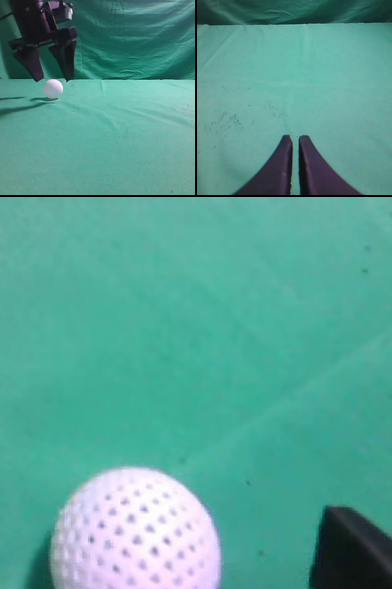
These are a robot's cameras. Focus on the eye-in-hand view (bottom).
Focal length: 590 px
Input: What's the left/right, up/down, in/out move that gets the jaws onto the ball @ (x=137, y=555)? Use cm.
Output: 0.1 cm to the right / 0.2 cm down / 0.1 cm forward.
